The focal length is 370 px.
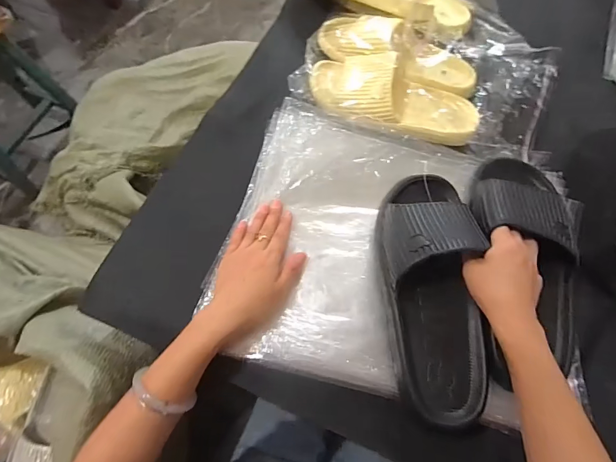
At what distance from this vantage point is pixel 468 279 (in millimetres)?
380

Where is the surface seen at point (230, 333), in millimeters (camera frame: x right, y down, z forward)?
(-79, 105, 373)

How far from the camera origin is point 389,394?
1.240ft

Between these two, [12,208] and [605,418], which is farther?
[12,208]

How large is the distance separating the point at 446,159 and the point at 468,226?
12.4 centimetres

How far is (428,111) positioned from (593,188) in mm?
234

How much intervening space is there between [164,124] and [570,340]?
83.3 cm

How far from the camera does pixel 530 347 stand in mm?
329

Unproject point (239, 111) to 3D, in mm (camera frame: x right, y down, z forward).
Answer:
(-101, -176, 536)

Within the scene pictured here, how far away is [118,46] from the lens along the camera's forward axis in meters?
1.751

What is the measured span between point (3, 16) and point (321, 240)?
1.296 m

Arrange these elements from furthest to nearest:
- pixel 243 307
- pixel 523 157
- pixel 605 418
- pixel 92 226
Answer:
1. pixel 92 226
2. pixel 523 157
3. pixel 605 418
4. pixel 243 307

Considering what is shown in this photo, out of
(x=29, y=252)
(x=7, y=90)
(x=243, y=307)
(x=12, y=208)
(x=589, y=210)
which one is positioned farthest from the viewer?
(x=7, y=90)

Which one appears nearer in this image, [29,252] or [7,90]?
[29,252]

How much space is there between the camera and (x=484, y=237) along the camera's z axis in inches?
15.43

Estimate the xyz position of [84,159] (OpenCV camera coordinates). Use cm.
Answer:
(-51.1, -16.2, 83.4)

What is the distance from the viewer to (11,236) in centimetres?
63.4

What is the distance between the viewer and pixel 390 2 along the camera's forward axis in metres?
0.562

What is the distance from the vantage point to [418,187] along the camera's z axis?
45.7cm

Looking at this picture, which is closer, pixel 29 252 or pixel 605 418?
pixel 605 418

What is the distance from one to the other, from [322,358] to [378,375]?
6.1 cm

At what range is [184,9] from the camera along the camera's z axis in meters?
1.887

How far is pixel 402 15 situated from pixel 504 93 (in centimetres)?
20.0
